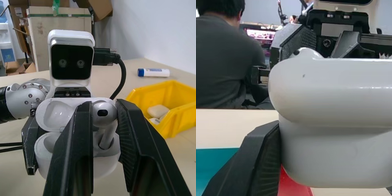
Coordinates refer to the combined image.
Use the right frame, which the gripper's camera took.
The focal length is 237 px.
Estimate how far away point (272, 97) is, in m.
0.08
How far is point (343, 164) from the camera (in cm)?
8.4
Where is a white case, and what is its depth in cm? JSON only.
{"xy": [347, 119], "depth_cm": 7.7}
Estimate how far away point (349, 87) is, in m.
0.07
